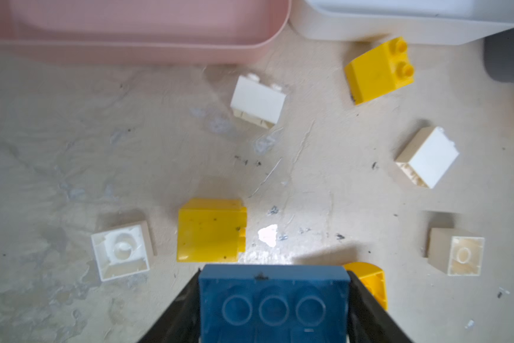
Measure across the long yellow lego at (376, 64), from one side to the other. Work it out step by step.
Real span ≈ 3.2 cm
Edge pixels: (370, 50), (389, 92)
Span in the image = √((389 - 370)² + (92 - 50)²) = 46 px
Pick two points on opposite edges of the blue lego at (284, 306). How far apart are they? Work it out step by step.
Real span ≈ 5.6 cm
Edge pixels: (200, 306), (347, 307)
Span in the image = √((347 - 200)² + (307 - 306)²) = 147 px
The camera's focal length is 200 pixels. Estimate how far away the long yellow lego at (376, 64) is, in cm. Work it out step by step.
Distance from the camera = focal length · real span / span in the image = 200 · 3.2 / 46 = 13.9 cm
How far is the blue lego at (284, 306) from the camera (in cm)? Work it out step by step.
Distance from the camera = focal length · real span / span in the image = 200 · 5.6 / 147 = 7.6 cm
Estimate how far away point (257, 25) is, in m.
0.15
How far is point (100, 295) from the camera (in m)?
0.15
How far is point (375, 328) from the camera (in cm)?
6.4
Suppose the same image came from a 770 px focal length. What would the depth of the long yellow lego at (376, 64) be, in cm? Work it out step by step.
Distance from the camera = focal length · real span / span in the image = 770 · 3.2 / 46 = 53.6 cm
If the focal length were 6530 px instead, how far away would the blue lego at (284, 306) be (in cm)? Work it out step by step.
Distance from the camera = focal length · real span / span in the image = 6530 · 5.6 / 147 = 248.8 cm
